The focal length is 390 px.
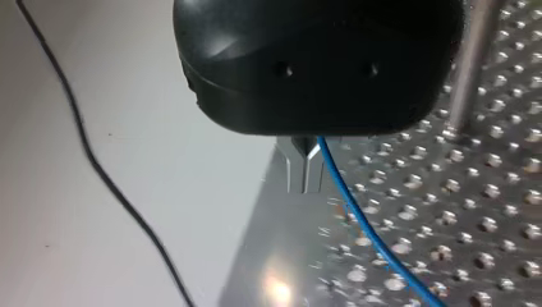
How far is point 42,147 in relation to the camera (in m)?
0.339

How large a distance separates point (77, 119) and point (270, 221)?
0.217 m

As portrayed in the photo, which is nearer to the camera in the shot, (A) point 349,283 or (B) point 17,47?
(A) point 349,283

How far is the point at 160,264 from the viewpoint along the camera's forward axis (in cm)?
25.0

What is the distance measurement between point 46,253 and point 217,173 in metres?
0.135

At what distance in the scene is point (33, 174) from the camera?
0.323 metres

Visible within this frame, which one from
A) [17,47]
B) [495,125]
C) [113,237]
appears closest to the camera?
[495,125]

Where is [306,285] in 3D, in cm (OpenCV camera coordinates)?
(1.7, 6.6, 21.5)

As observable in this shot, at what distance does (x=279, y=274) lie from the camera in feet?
0.729

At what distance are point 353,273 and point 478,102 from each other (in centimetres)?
13.4

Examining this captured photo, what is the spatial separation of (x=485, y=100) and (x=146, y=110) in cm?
25.2

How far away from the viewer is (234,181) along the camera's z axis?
0.266 m

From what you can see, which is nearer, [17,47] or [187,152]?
[187,152]

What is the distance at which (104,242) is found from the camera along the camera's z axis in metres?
0.270

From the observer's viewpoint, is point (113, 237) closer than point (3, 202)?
Yes

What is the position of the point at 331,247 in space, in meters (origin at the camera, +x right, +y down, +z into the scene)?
(0.032, 0.047, 0.222)

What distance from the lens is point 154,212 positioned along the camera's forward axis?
27.0 cm

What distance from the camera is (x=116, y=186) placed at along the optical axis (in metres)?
0.292

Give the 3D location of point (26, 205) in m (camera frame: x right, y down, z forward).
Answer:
(-0.196, 0.031, 0.307)

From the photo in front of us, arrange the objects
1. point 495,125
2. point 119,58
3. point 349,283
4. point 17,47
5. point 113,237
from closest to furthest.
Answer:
1. point 349,283
2. point 495,125
3. point 113,237
4. point 119,58
5. point 17,47

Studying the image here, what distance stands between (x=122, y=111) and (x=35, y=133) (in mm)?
89

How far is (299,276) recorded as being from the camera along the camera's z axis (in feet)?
0.716

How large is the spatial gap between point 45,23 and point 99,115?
0.193 metres
